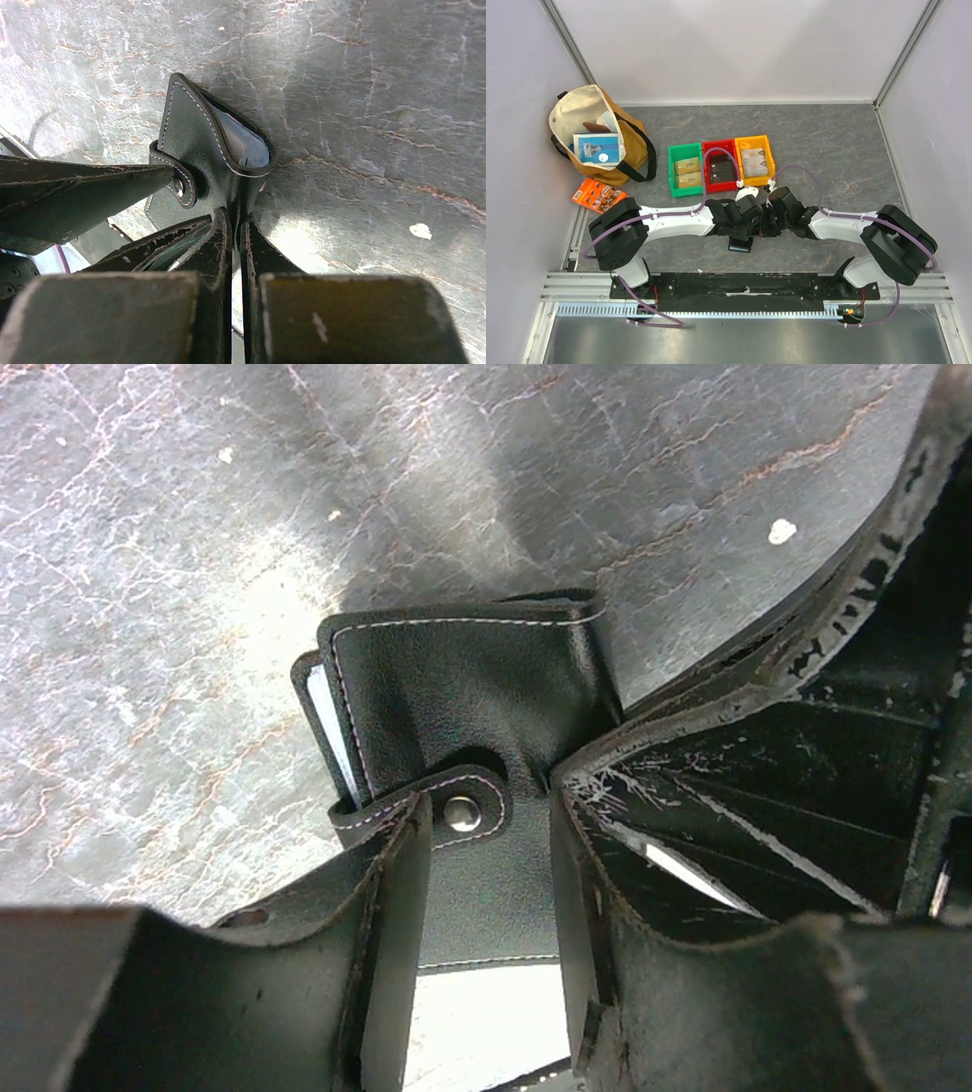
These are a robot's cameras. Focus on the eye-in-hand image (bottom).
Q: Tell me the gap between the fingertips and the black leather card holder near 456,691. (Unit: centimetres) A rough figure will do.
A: Around 3 centimetres to the black leather card holder near 456,691.
